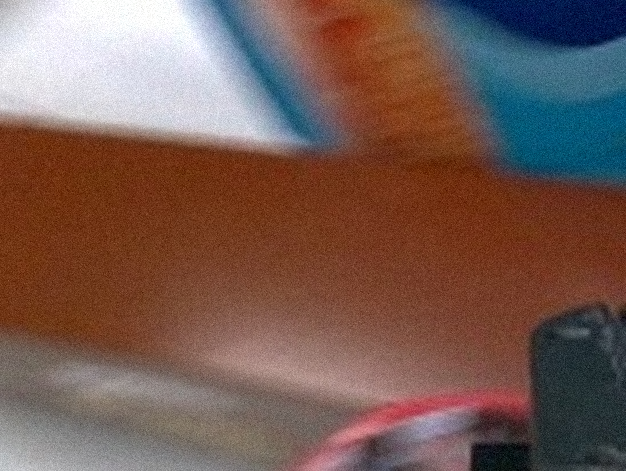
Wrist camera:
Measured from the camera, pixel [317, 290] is 176 millimeters away.
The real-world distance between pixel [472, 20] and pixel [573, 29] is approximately 16 millimeters.
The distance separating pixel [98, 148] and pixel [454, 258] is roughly 87 millimeters.
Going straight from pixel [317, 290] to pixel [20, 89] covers 198 millimeters.
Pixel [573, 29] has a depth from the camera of 142 millimeters.
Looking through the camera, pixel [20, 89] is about 346 millimeters away.
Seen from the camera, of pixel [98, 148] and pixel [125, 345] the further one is pixel [98, 148].
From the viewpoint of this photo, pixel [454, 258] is 168 millimeters away.
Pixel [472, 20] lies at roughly 150 millimeters from the camera.
